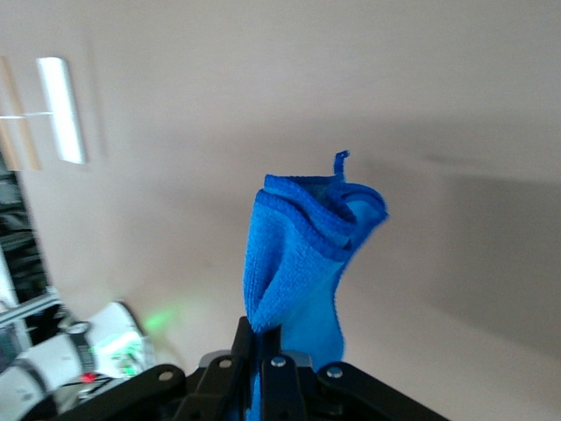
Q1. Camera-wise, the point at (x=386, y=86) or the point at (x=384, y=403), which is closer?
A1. The point at (x=384, y=403)

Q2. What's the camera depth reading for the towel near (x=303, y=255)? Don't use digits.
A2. Fourteen centimetres

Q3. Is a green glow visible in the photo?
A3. Yes, a green glow is visible toward the lower left.

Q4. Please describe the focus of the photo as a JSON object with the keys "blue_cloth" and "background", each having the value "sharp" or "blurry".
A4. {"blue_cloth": "sharp", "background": "blurry"}

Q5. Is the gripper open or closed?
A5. The gripper is closed on a piece of blue cloth.

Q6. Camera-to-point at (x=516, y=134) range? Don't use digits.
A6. Twenty-seven centimetres

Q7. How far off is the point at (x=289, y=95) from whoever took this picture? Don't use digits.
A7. Forty centimetres

